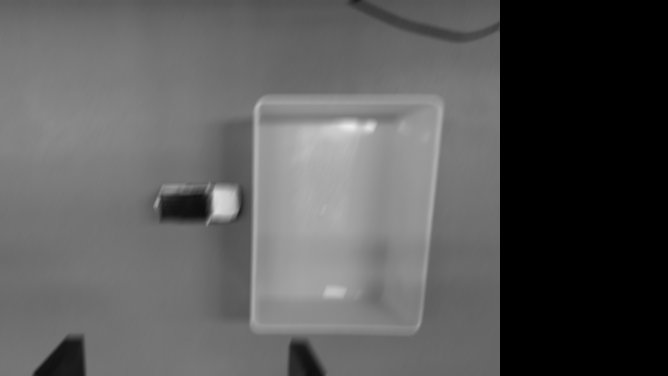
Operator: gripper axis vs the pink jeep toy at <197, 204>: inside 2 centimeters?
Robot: No
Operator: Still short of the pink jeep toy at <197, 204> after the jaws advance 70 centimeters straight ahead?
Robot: No
